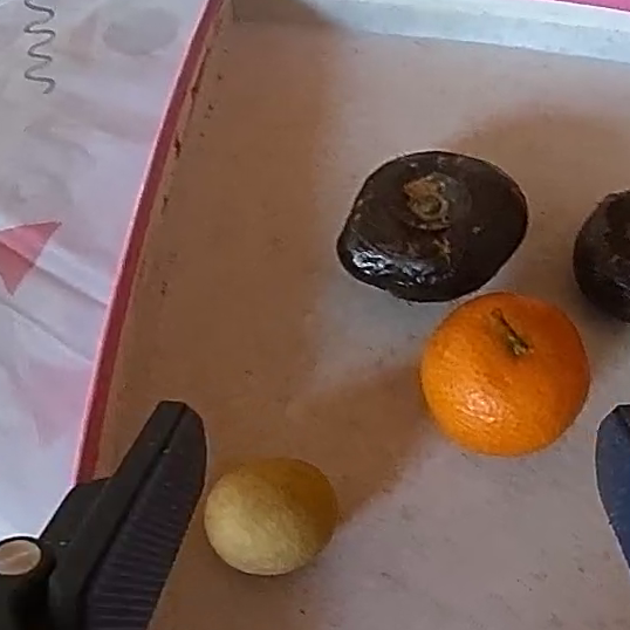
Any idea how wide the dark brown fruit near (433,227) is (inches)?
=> 1.7 in
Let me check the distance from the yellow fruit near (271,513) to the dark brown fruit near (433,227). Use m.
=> 0.081 m
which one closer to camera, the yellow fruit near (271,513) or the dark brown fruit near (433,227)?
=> the yellow fruit
